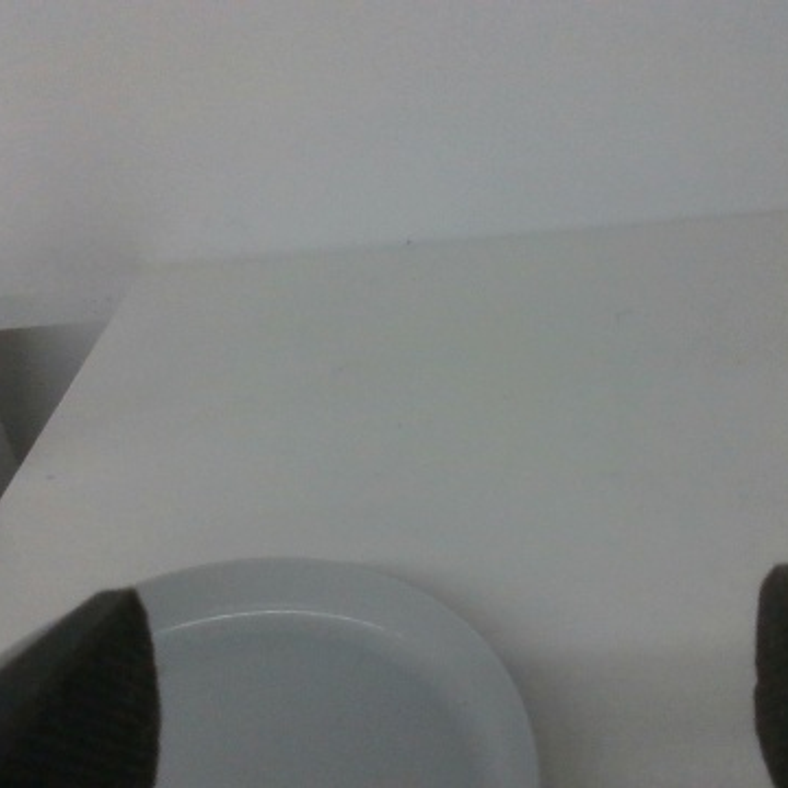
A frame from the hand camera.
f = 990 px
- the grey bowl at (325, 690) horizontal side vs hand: Left
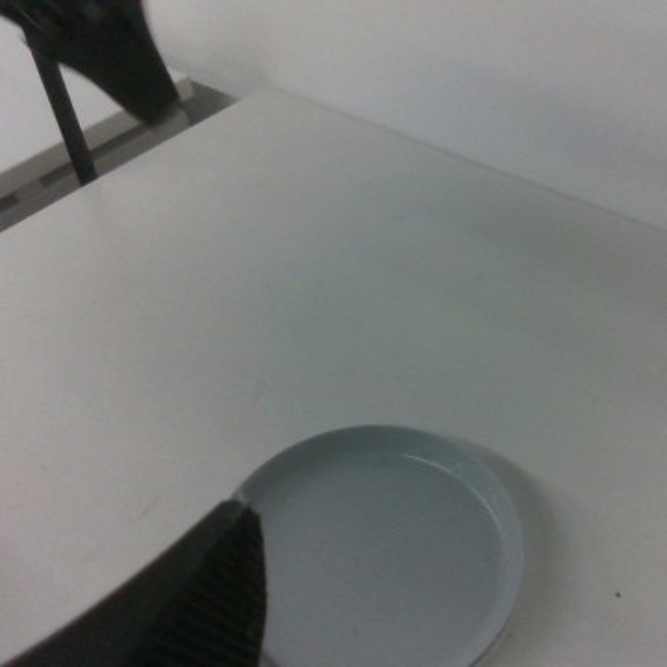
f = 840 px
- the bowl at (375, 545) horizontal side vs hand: Left
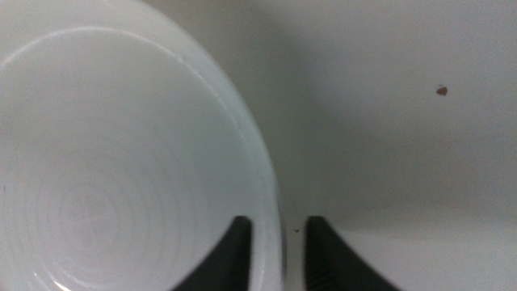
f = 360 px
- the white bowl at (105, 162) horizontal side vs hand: Left
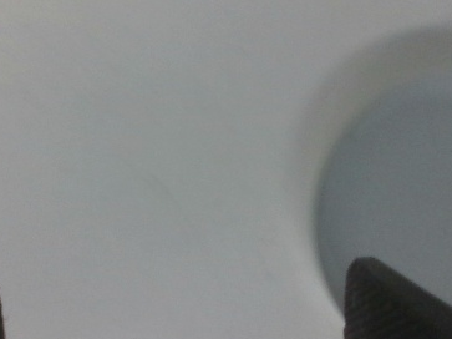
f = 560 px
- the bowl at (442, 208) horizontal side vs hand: Right
